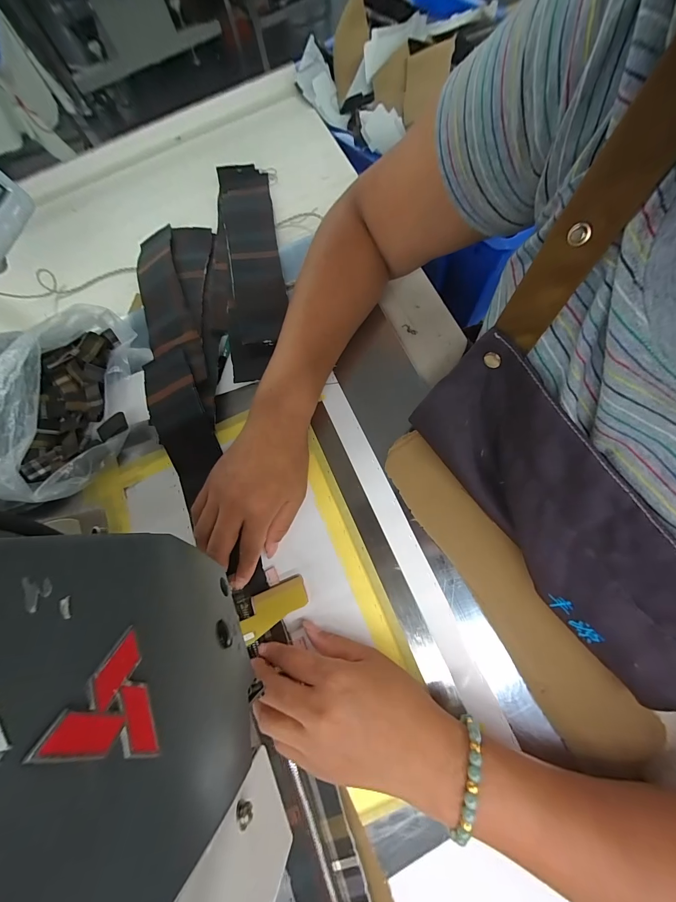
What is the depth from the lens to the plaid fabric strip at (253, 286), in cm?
39.6
